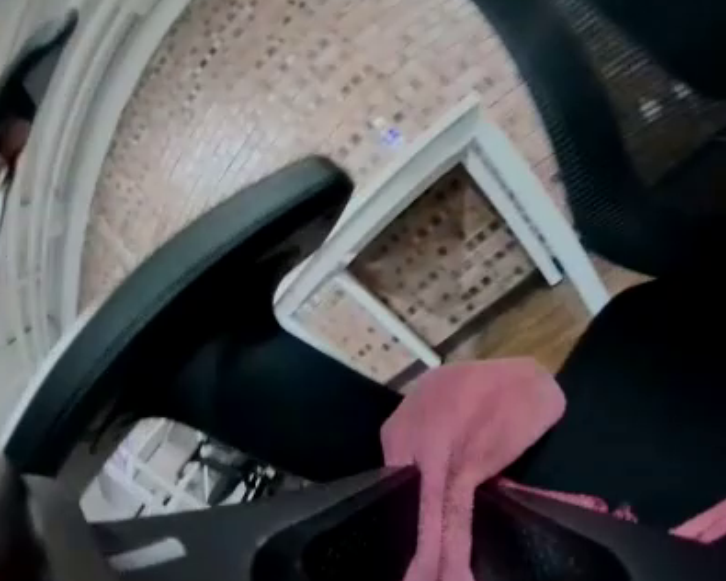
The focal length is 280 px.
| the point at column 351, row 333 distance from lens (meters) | 1.49 |
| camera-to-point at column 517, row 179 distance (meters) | 0.57 |
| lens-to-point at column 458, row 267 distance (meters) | 1.23 |
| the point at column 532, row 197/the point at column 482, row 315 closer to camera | point at column 532, row 197 |
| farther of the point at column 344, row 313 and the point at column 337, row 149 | point at column 344, row 313 |
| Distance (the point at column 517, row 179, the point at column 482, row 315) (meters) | 0.84 |
